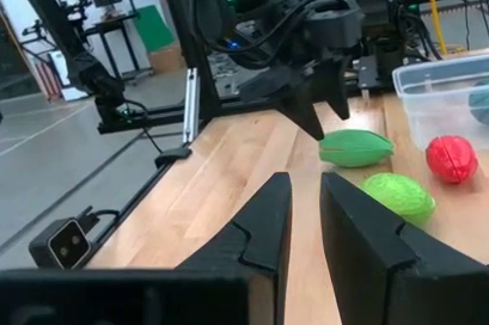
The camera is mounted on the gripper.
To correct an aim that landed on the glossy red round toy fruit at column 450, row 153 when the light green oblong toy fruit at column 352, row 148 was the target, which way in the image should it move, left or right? left
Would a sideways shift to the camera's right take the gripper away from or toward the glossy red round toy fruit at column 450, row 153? toward
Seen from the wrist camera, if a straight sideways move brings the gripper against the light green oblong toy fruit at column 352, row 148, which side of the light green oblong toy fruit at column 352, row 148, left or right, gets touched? left
